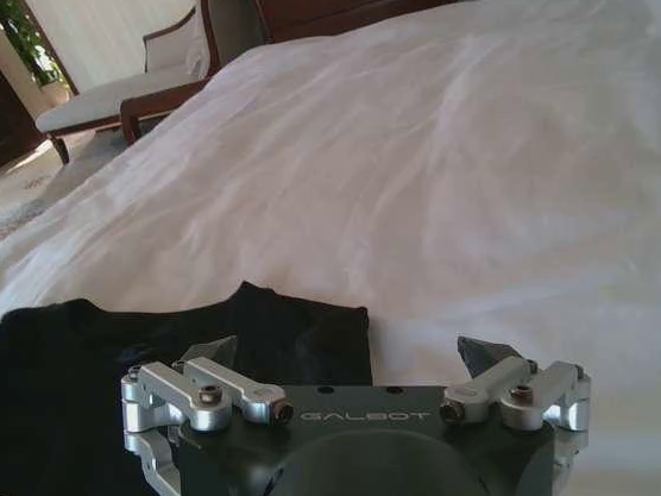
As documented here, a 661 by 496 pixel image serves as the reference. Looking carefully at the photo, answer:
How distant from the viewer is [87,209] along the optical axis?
702 mm

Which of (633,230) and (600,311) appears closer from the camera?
(600,311)

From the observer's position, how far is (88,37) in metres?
3.702

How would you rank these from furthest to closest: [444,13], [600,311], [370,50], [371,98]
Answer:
[444,13], [370,50], [371,98], [600,311]

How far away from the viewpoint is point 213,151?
71.2 centimetres

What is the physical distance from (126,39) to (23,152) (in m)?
1.703

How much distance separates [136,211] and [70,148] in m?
3.822

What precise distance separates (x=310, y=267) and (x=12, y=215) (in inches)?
125.57

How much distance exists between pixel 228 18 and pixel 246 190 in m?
2.615

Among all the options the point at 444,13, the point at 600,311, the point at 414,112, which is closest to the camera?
the point at 600,311

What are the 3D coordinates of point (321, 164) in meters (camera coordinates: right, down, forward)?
(-0.011, -0.102, 0.568)

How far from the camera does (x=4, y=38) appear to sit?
169.55 inches

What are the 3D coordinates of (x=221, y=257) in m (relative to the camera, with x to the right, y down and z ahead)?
(-0.109, 0.009, 0.466)

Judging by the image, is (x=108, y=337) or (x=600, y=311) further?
(x=108, y=337)

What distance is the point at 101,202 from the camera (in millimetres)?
709

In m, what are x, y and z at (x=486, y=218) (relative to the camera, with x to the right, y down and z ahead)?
(0.131, -0.025, 0.391)

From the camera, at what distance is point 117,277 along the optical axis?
48.3 cm

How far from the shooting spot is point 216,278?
1.438ft

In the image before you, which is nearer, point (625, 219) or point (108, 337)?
point (625, 219)

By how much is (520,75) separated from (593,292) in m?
0.395

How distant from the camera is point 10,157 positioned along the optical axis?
14.068 feet

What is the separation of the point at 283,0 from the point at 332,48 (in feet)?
6.323

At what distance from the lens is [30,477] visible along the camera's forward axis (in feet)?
0.978
